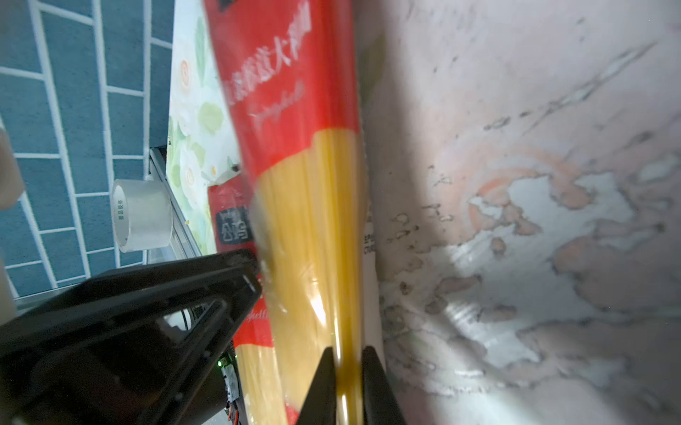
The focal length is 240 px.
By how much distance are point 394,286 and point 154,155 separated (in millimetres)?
404

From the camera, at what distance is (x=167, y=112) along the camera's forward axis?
1.101 feet

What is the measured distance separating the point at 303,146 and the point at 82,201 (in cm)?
44.6

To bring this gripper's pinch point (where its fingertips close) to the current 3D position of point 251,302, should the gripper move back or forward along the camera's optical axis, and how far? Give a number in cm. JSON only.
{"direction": "forward", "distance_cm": 2.9}

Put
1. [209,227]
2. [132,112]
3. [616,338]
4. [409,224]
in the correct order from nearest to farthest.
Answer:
[616,338], [409,224], [209,227], [132,112]

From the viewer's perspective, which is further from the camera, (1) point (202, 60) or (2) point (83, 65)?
(2) point (83, 65)

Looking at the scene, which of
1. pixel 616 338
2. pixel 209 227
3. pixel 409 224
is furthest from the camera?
pixel 209 227

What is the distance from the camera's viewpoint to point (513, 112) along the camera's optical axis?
2.94 inches

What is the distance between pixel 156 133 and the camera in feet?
1.135

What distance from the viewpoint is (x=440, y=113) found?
0.088 metres

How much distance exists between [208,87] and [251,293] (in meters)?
0.177

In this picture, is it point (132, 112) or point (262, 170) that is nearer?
point (262, 170)

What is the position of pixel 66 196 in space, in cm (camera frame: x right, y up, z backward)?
(-38.4, 3.3, -33.0)

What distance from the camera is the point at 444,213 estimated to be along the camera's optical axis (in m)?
0.093

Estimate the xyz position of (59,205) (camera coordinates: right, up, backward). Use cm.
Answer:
(-39.7, 2.1, -33.3)

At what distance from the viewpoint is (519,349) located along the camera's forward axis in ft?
0.274

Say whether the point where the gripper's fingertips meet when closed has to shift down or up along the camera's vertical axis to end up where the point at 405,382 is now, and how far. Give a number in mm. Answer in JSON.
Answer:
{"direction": "down", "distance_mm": 23}

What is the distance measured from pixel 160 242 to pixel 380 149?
0.361 metres

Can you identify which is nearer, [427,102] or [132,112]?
[427,102]

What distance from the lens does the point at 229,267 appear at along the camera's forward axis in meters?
0.122

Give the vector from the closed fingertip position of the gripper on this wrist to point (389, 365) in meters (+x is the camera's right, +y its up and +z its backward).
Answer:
(0.023, -0.018, -0.028)

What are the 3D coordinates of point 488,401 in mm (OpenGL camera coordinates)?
(55, -66, -93)

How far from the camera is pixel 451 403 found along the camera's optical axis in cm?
10.3

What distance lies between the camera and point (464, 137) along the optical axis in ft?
0.277

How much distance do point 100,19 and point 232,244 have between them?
0.285 metres

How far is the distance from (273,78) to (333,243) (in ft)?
0.222

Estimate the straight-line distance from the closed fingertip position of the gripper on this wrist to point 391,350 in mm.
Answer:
36
